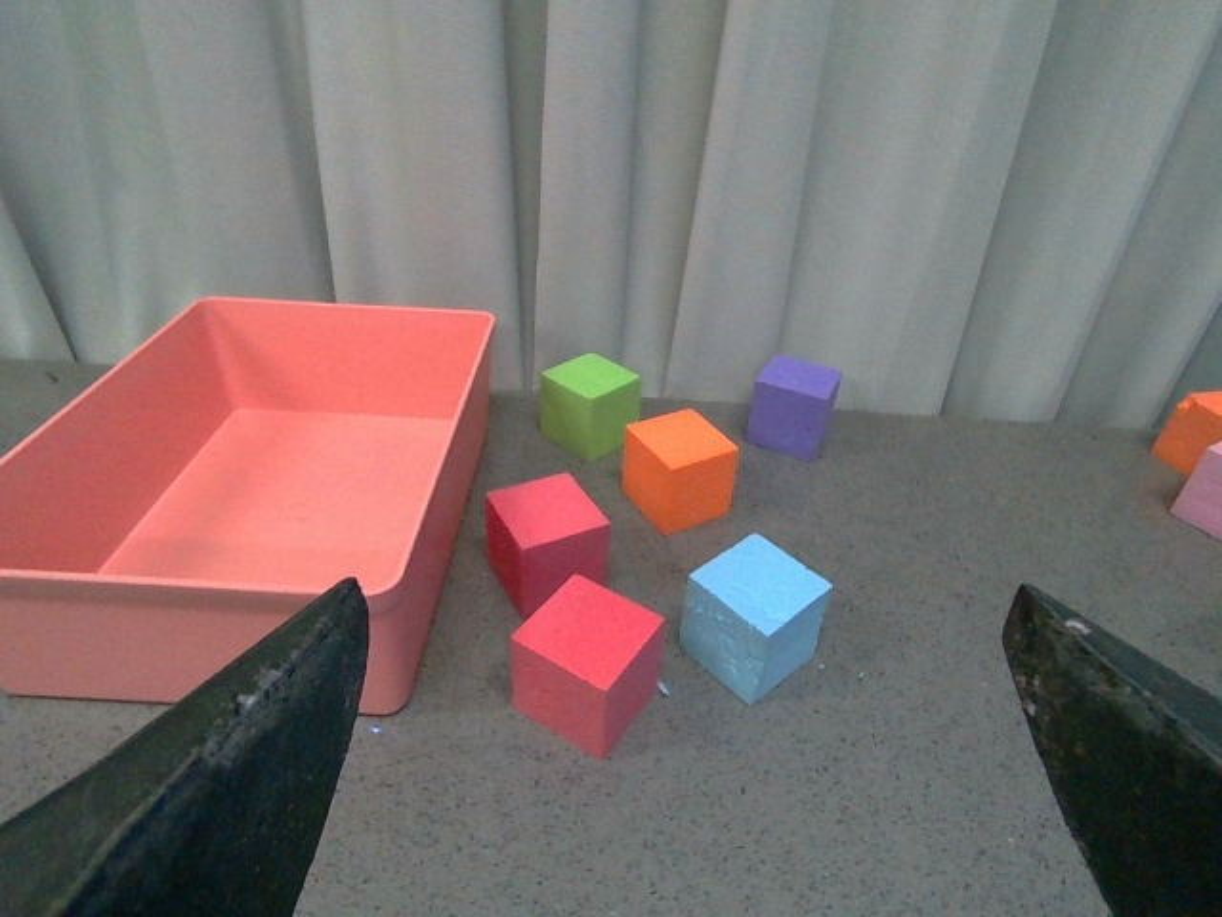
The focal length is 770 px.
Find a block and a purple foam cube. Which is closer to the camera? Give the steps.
Block: at (587, 650), depth ≈ 38.5 cm
Purple foam cube: at (795, 390), depth ≈ 63.1 cm
Comparison: 38.5 < 63.1
Answer: block
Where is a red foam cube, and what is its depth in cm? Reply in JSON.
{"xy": [548, 533], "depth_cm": 45.6}
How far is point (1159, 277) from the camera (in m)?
0.666
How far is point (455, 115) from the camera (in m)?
0.593
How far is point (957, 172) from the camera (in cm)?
60.0
